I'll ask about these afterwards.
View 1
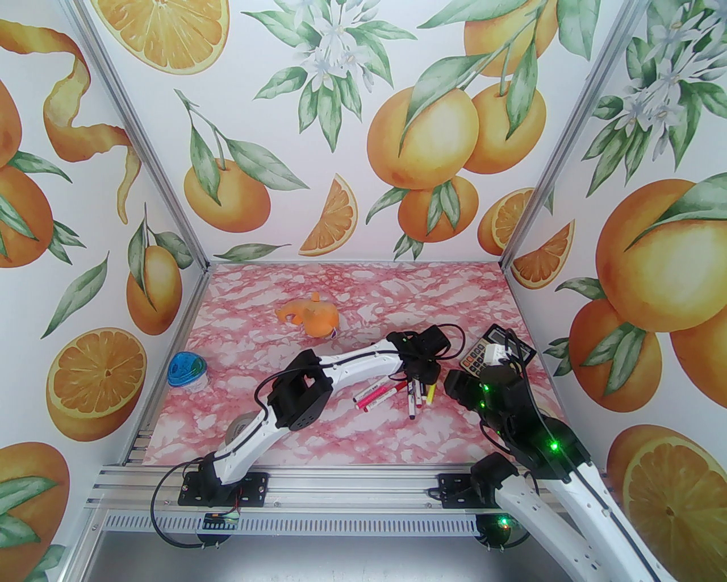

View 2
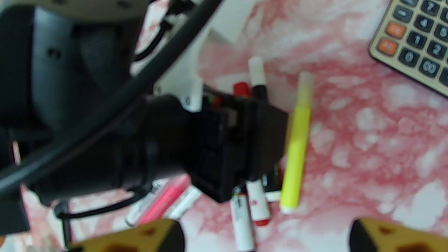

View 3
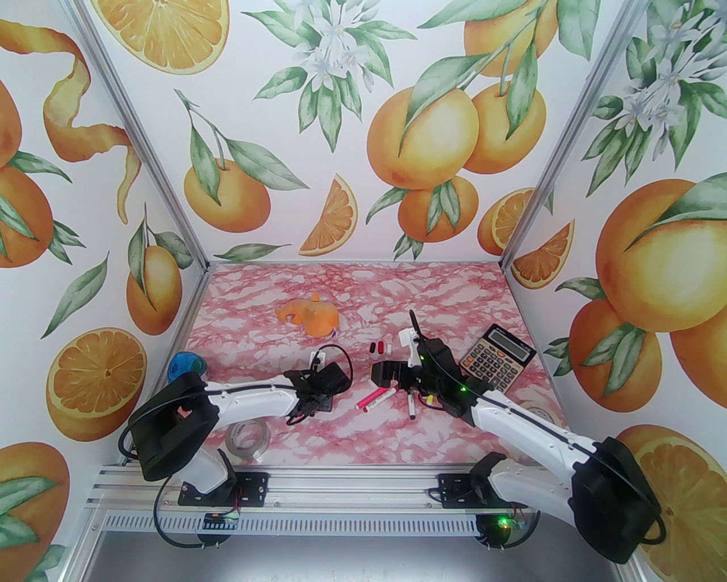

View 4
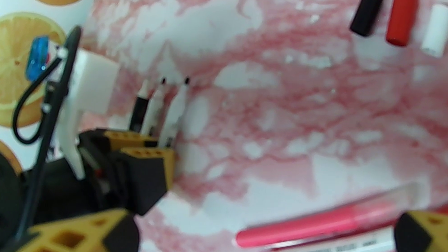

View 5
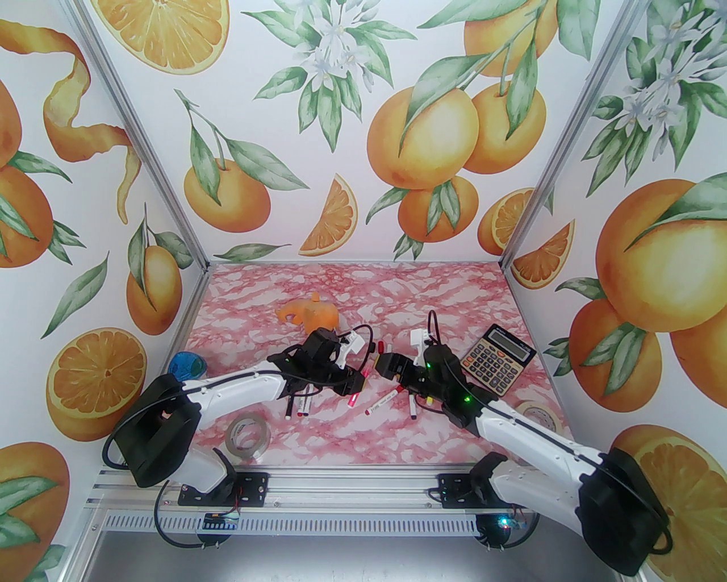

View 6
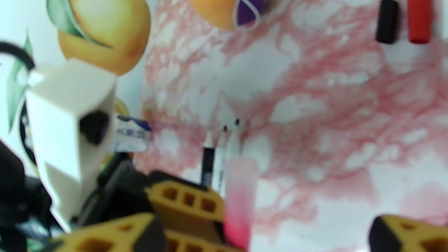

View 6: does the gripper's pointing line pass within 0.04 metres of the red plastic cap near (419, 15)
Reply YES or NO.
NO.
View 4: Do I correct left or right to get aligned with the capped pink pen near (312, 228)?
Relative to the gripper, the capped pink pen near (312, 228) is on the right.
